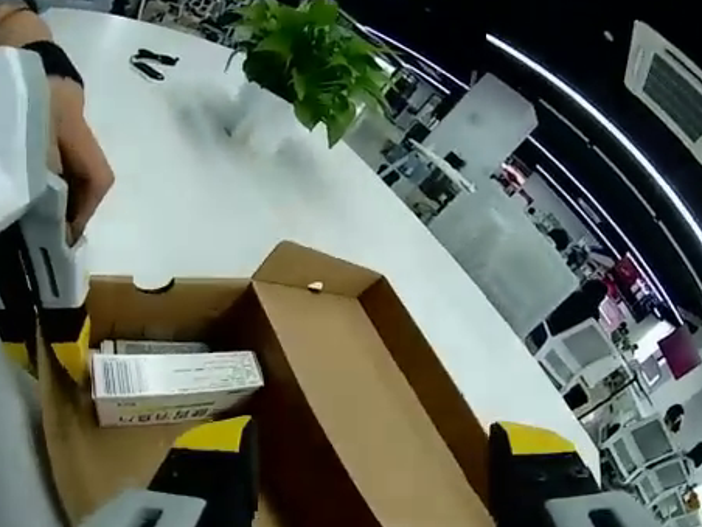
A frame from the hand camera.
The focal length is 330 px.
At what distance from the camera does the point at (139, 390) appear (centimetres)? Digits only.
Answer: 14.7
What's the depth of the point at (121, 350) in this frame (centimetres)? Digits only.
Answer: 18.5
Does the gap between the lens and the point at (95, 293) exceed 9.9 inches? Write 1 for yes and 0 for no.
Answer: 0
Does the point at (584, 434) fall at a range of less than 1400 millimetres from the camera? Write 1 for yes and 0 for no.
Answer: 1
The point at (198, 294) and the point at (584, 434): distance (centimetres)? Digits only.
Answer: 107.4
